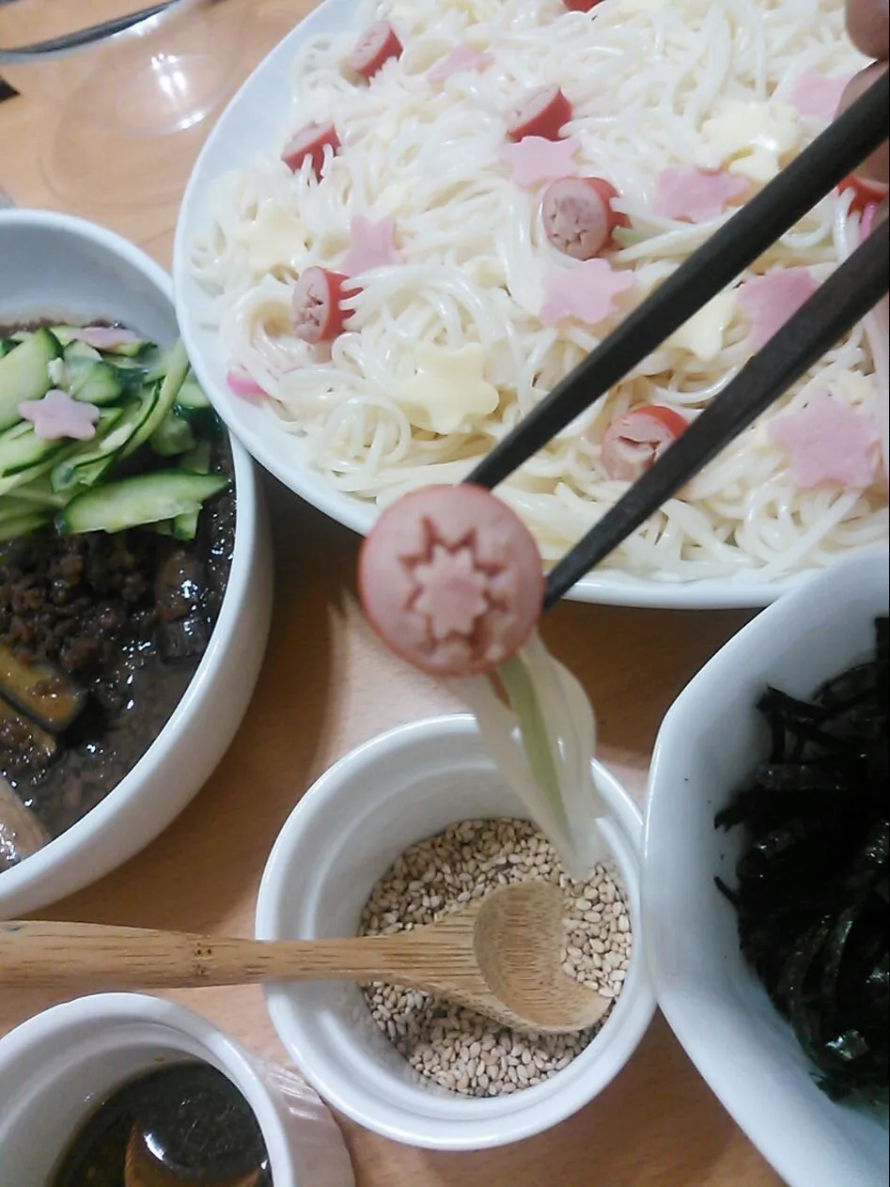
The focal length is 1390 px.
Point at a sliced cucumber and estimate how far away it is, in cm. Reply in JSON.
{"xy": [139, 501], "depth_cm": 30.9}
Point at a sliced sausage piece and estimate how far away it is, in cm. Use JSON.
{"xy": [451, 581], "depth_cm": 16.4}
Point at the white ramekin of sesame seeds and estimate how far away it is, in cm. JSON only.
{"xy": [413, 875], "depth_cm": 27.4}
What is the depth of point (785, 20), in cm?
31.2
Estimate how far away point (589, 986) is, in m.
0.25
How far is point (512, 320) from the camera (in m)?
0.29
